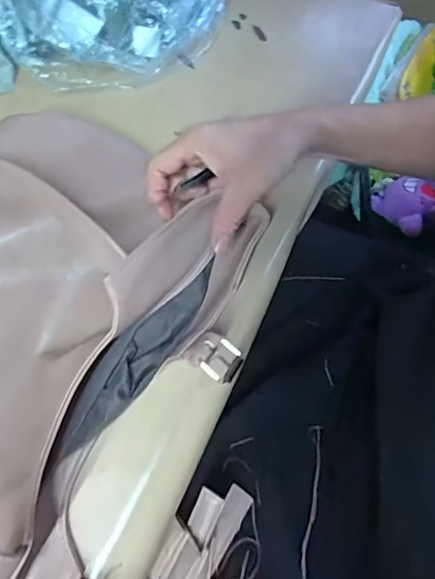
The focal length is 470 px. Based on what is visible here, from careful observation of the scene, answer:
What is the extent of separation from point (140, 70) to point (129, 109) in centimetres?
4.3

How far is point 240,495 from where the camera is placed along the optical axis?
452 mm

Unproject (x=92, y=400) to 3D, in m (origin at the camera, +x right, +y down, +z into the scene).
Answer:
(-0.090, 0.072, 0.367)

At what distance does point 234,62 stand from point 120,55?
13.8 cm

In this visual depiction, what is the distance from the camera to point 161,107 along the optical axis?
476mm

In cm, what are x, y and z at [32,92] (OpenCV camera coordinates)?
(-18.8, -20.1, 43.5)

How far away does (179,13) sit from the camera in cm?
46.7

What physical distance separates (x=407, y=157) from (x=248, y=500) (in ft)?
1.029

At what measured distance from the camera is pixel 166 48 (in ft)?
1.547

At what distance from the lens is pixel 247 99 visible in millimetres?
509

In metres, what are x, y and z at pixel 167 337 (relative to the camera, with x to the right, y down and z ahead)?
(-0.039, 0.030, 0.384)

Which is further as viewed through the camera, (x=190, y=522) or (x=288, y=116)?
(x=190, y=522)

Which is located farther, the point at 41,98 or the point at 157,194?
the point at 41,98

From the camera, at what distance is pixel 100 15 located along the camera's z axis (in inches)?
17.15

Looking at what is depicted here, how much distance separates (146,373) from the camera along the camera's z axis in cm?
37.1

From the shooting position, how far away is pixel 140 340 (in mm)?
382

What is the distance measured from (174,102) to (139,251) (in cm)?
22.0

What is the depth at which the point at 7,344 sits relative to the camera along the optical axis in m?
0.365

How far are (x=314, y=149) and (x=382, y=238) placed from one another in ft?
0.771

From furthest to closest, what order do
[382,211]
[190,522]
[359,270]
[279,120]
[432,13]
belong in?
1. [432,13]
2. [382,211]
3. [359,270]
4. [190,522]
5. [279,120]

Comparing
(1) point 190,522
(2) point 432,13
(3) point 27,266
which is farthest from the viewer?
(2) point 432,13

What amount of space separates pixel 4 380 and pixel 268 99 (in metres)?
0.386

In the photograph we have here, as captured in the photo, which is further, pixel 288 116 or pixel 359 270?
pixel 359 270
